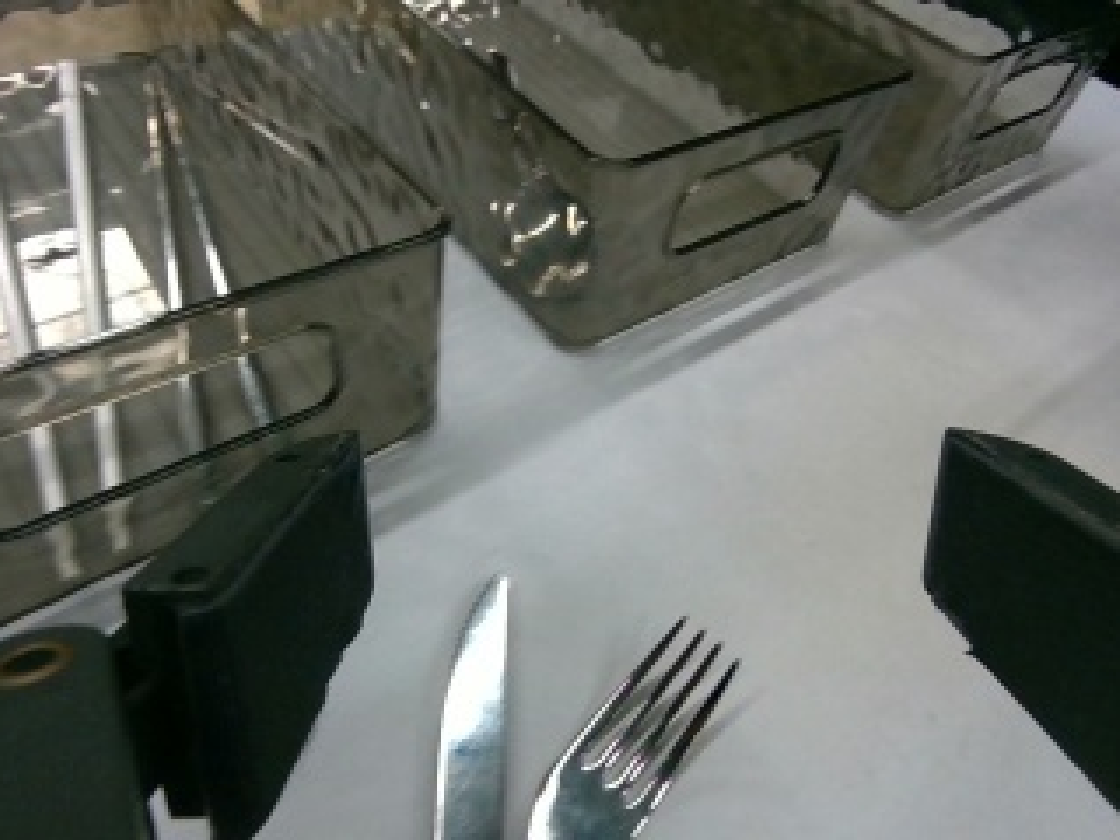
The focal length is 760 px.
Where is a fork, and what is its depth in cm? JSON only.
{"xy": [610, 778], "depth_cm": 18.0}
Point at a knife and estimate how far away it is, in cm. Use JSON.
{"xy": [470, 747], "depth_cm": 18.0}
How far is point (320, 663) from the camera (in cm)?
8.2
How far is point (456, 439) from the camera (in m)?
0.237
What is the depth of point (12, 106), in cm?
30.5
